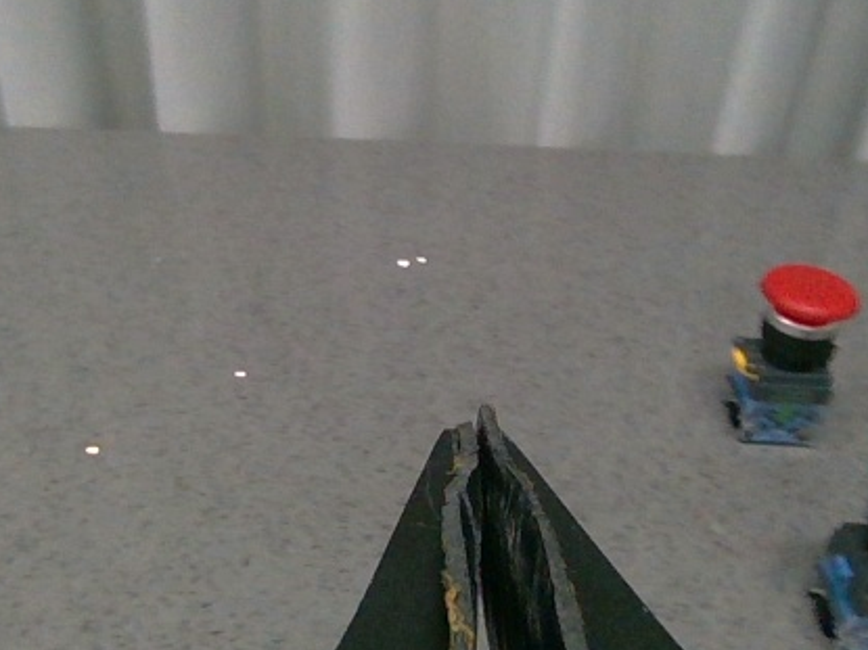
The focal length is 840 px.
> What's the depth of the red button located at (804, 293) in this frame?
33.8 centimetres
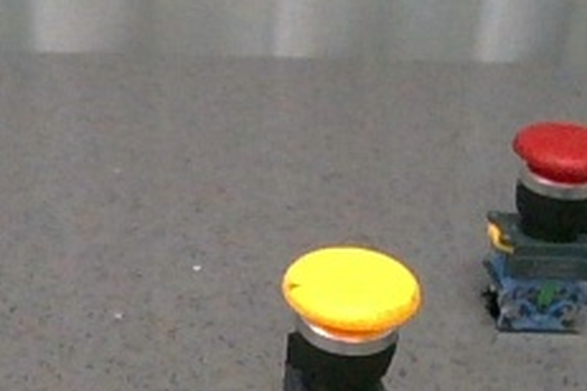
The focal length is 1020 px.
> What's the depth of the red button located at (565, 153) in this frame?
36.4 centimetres
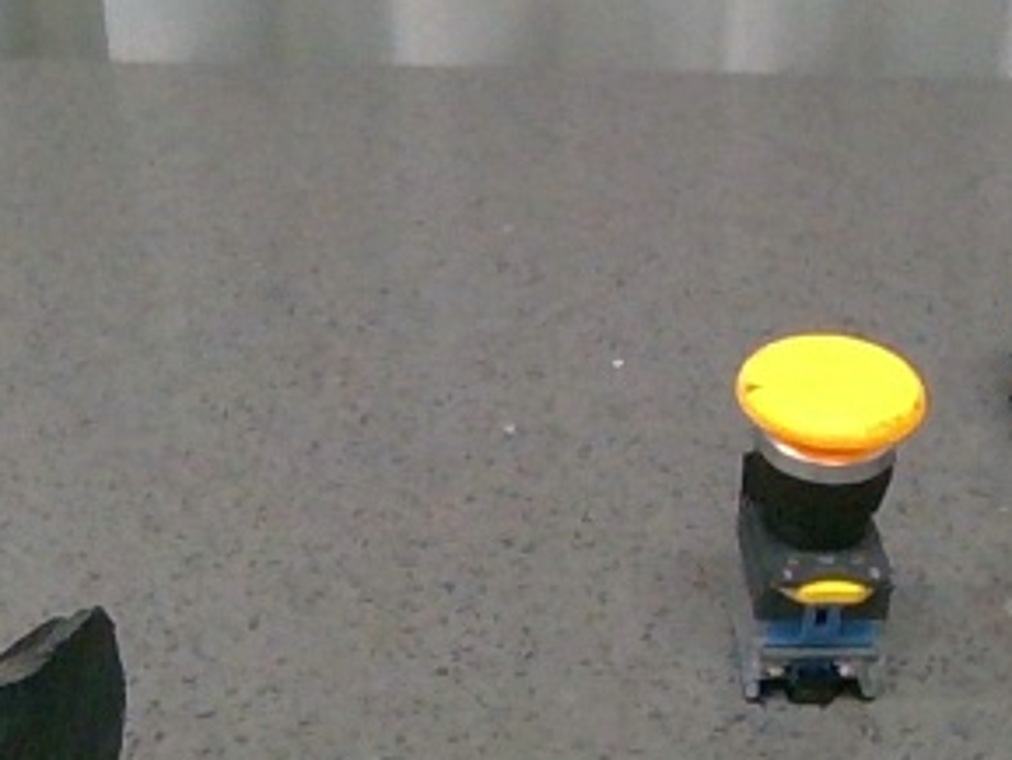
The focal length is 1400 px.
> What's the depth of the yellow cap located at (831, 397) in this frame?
28.2 centimetres
